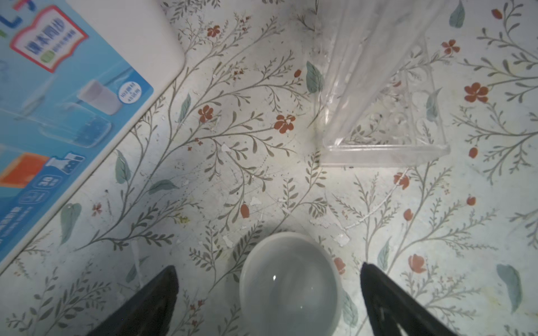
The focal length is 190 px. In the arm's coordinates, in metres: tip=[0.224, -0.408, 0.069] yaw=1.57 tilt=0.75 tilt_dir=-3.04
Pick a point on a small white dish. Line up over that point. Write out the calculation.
Small white dish: pixel (290, 287)
Going straight down, the gripper lands at: (274, 259)
Offset right in the image ~ 0.012 m
Offset up in the image ~ -0.016 m
Image right, in the arm's axes = (cos(yaw), sin(yaw)) = (cos(1.57), sin(1.57)) = (0.001, 1.000)
Image up, in the arm's axes = (-sin(yaw), cos(yaw)) = (-1.000, 0.001)
Move = offset right * image right + offset up * image up = 0.012 * (0.001, 1.000) + (-0.016) * (-1.000, 0.001) = (0.016, 0.012) m
New position = tip + move = (0.224, -0.408) + (0.016, 0.012) = (0.240, -0.396) m
Length of the move = sqrt(0.016**2 + 0.012**2) = 0.02000 m
Already lined up (within 0.02 m)? 0.02000 >= 0.02, so no
